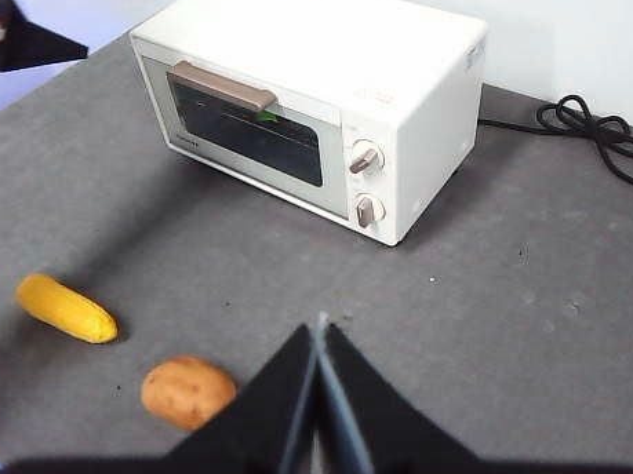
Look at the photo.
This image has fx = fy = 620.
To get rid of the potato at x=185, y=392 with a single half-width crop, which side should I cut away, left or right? left
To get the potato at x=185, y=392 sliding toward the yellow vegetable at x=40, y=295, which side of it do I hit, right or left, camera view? right
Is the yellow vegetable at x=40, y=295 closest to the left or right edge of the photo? left
